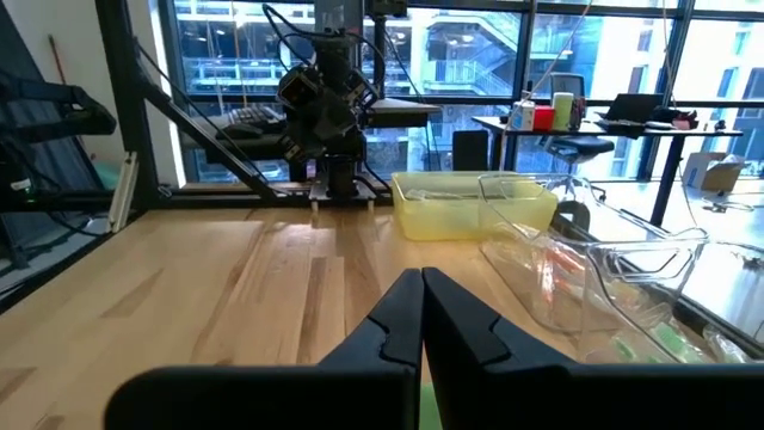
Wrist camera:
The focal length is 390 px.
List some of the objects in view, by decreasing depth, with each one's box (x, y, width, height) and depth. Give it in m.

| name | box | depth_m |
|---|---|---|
| cardboard box | [683, 152, 62, 39] | 3.611 |
| office chair | [542, 73, 73, 128] | 3.497 |
| office chair | [452, 130, 37, 41] | 3.416 |
| green object | [94, 162, 25, 28] | 3.063 |
| black laptop | [599, 93, 65, 31] | 2.564 |
| green object | [553, 92, 21, 39] | 2.362 |
| cardboard box | [512, 102, 23, 29] | 2.331 |
| clear plastic bag | [405, 189, 73, 12] | 0.749 |
| yellow plastic bin | [393, 172, 164, 69] | 0.587 |
| clear plastic bin | [480, 173, 190, 161] | 0.481 |
| clear plastic bin | [577, 240, 187, 124] | 0.400 |
| clear plastic bag | [703, 325, 49, 38] | 0.349 |
| green object | [612, 338, 24, 24] | 0.342 |
| green object | [651, 322, 55, 41] | 0.332 |

